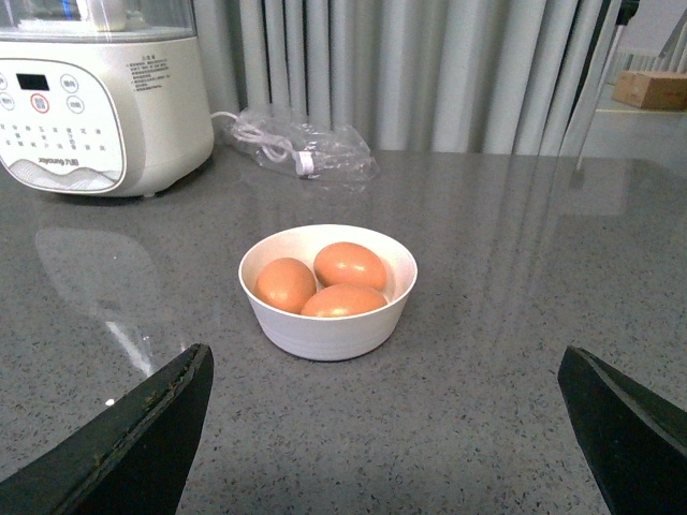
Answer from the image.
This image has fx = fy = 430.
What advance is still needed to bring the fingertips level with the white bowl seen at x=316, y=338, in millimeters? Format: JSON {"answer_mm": 120}
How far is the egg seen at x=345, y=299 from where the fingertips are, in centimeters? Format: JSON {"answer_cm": 15.9}
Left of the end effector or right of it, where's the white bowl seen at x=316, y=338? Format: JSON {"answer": "left"}
